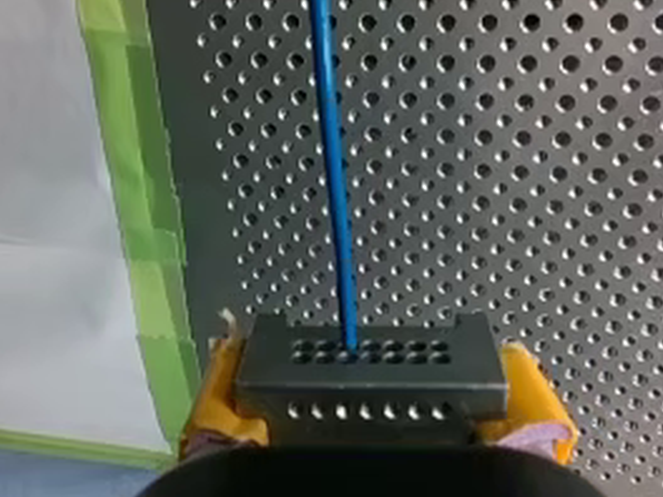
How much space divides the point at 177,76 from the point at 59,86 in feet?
0.26

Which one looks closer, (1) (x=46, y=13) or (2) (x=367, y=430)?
(2) (x=367, y=430)

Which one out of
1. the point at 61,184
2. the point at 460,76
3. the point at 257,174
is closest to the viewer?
the point at 460,76

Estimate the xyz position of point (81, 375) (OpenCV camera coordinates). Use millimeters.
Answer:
(-193, 98, 591)

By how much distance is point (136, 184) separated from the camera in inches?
18.64

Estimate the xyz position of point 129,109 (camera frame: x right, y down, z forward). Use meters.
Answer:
(-0.117, -0.081, 0.445)

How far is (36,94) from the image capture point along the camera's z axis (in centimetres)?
46.1

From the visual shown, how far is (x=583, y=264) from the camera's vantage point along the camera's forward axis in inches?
17.04

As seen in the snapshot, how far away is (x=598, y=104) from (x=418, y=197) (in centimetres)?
10.9

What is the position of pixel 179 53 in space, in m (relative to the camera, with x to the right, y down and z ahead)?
(-0.083, -0.106, 0.418)

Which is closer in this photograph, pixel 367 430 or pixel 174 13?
pixel 367 430

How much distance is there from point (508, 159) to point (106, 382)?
0.36 metres

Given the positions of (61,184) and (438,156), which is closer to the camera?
(438,156)

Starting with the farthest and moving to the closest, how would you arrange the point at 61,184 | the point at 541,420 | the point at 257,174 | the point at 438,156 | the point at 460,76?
1. the point at 61,184
2. the point at 257,174
3. the point at 438,156
4. the point at 460,76
5. the point at 541,420

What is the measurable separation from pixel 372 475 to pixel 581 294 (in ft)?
1.28

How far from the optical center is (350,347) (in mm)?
120

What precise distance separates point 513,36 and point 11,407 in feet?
1.66

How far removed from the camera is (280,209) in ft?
1.50

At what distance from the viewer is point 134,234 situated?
49.6cm

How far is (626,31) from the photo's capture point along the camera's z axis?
35.6 cm

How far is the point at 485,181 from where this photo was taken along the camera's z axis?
41.6cm

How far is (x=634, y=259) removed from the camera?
42.1 centimetres

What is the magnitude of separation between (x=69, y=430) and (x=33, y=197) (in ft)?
0.75
